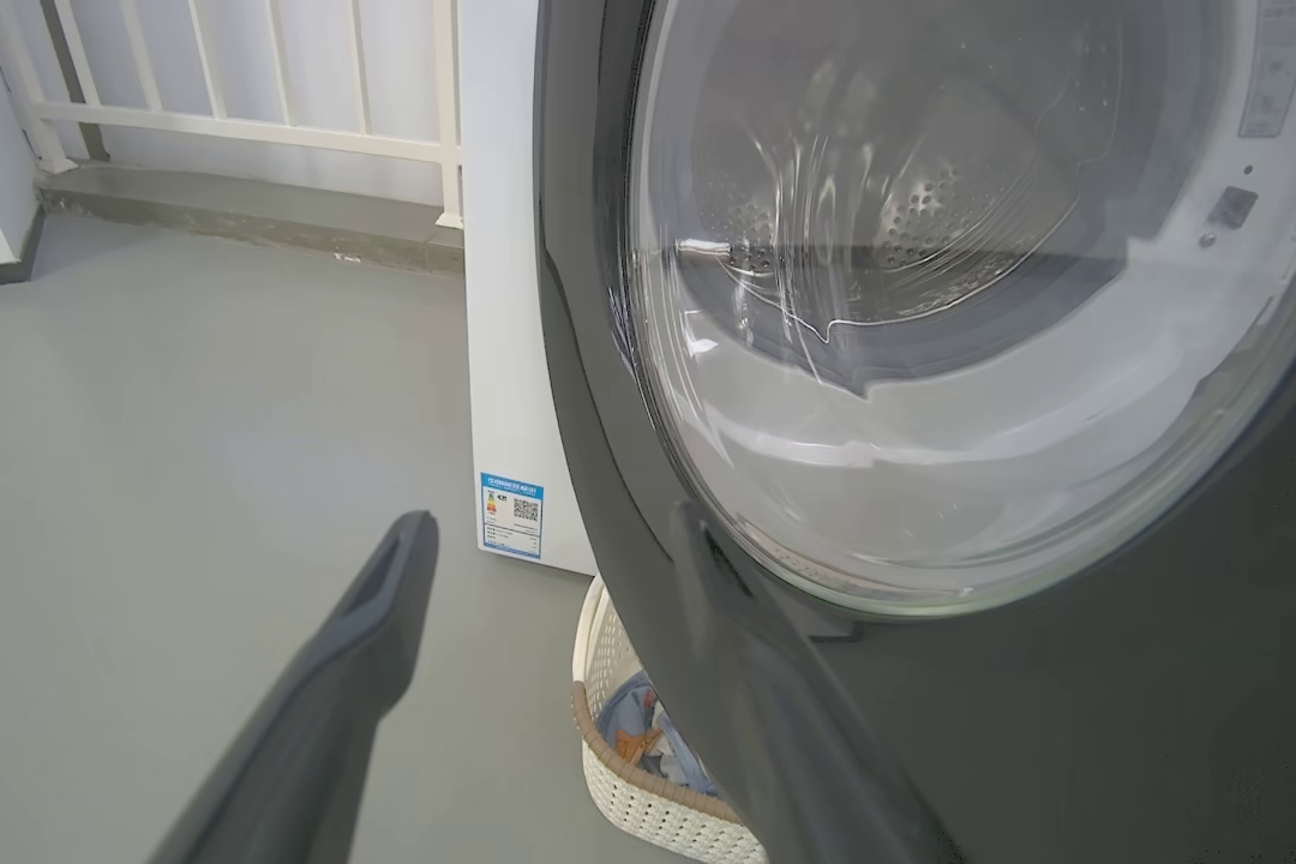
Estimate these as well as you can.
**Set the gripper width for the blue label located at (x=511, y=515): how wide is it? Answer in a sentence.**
For the blue label located at (x=511, y=515), the width is 6.2 centimetres.

